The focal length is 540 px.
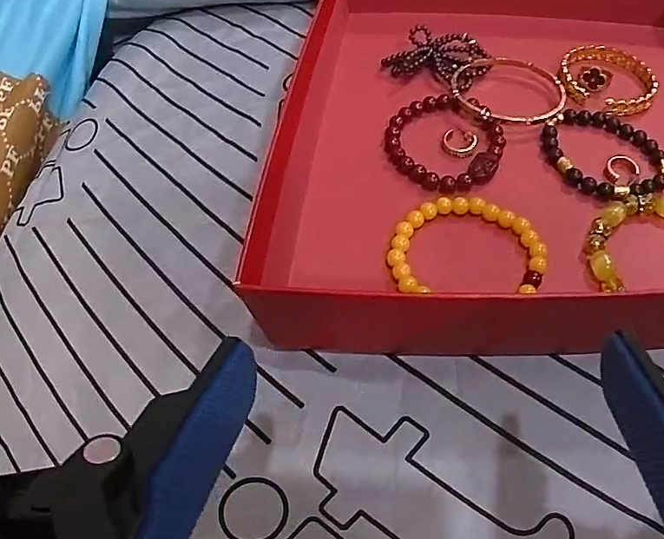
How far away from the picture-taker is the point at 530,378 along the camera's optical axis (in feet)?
0.603

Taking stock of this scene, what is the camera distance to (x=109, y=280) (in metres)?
0.233

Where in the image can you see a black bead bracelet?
(607, 154)

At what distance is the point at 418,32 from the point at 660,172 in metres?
0.168

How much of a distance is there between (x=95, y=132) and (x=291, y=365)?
0.634 ft

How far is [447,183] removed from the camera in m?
0.230

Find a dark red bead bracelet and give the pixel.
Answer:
(444,142)

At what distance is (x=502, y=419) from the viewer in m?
0.179

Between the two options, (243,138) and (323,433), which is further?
(243,138)

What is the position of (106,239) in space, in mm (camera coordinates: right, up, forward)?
(-112, 12, 247)

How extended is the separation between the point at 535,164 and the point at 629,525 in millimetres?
167

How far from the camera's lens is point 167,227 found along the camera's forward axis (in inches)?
9.68

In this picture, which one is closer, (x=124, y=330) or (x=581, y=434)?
(x=581, y=434)

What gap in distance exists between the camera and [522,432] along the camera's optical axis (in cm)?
17.5

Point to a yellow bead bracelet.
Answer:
(468, 255)

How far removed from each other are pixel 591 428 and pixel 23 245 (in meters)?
0.277

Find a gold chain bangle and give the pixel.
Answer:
[600,78]

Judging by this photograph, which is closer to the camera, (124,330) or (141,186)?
(124,330)

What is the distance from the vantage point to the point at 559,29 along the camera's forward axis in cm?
29.0

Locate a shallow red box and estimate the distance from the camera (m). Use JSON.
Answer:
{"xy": [545, 312], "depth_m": 0.155}

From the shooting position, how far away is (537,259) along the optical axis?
0.203 metres

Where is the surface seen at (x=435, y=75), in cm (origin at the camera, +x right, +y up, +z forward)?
(5.6, 10.7, 27.8)

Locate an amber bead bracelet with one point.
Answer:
[658, 241]
